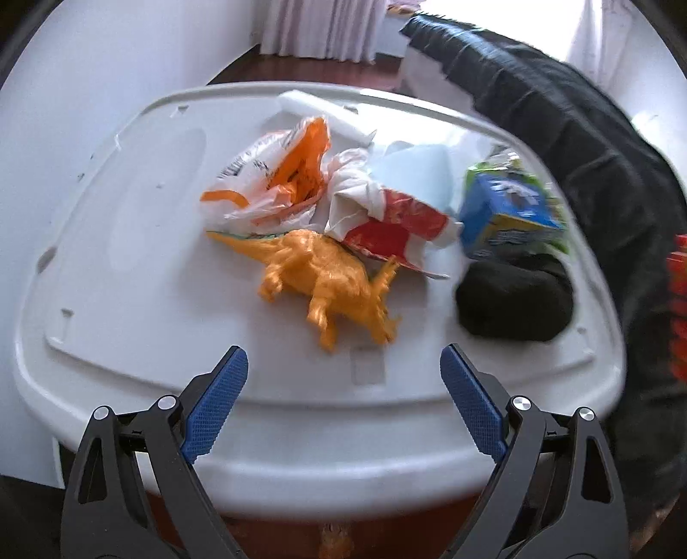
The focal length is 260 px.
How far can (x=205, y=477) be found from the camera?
88mm

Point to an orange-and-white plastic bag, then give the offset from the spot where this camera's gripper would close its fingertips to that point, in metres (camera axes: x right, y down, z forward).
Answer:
(279, 176), offset (-0.045, -0.104, 0.031)

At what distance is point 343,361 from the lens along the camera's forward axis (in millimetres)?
137

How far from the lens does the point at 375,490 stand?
99mm

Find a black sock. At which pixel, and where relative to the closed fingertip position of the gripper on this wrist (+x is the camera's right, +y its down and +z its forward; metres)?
[515,301], offset (0.100, -0.023, 0.002)

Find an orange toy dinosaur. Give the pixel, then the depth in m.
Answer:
(330, 284), 0.120 m

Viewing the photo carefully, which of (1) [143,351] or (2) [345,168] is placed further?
(2) [345,168]

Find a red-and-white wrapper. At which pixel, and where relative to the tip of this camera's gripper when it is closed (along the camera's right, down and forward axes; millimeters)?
(386, 219), offset (20, -66, -1)

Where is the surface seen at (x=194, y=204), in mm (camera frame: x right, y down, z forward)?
(-117, -58, 172)

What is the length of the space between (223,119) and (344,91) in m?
0.164

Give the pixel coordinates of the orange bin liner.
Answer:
(302,169)

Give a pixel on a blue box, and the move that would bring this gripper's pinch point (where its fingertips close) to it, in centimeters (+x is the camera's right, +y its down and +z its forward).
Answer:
(506, 215), offset (11.1, -8.0, 2.4)

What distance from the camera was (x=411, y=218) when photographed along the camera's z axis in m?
0.132

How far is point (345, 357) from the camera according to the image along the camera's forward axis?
139mm

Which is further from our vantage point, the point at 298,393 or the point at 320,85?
the point at 320,85

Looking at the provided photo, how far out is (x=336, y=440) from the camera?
0.381 feet

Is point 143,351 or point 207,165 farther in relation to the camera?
point 207,165

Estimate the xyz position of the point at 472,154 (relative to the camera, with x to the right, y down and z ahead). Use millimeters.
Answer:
(157, -158, 278)

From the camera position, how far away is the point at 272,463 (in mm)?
102

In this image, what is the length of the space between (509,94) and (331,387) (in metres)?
0.620

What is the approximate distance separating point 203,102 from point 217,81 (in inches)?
41.49

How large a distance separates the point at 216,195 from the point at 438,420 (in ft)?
0.612

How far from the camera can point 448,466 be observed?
110mm
